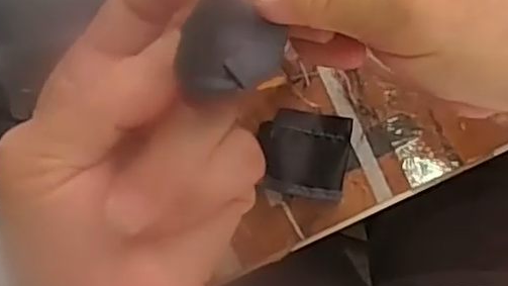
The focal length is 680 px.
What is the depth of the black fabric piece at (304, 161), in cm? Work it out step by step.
Opposite edges: (257, 140), (352, 140)
Actual size: about 5.5 cm
Size in pixels = 352 - 257 = 95 px
Distance from the camera = focal length * actual size / size in pixels = 680 * 5.5 / 95 = 39.4 cm
